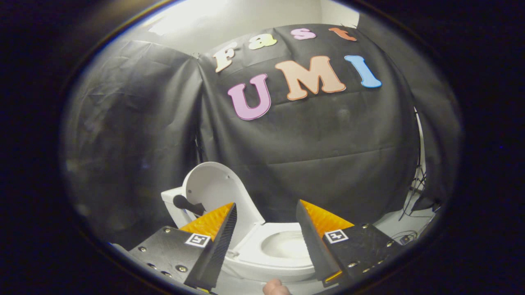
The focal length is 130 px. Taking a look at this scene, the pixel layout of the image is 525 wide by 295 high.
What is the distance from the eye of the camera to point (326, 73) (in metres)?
0.603

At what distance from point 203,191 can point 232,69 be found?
1.055 metres

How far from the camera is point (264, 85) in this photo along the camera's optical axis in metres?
0.775

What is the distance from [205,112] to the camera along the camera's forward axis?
933 mm

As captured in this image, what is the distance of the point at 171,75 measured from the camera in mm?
708

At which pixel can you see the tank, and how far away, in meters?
(174, 202), 0.274 meters

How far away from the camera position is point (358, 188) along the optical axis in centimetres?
60.2

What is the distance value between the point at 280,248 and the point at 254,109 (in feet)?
2.921

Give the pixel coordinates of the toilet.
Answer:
[271, 256]

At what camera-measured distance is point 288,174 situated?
2.512 ft

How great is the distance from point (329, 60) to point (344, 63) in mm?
105

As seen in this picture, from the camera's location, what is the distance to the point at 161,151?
0.610 metres

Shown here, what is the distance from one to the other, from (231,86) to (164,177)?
86.8 cm

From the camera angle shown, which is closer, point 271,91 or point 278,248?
point 278,248

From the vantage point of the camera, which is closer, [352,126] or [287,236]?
[287,236]

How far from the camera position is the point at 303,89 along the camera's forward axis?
26.54 inches

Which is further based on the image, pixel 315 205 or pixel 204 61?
pixel 204 61

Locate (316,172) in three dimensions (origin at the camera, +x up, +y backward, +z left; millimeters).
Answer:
(-122, -699, -279)

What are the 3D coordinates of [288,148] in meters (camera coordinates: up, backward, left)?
(0.029, -0.759, -0.127)
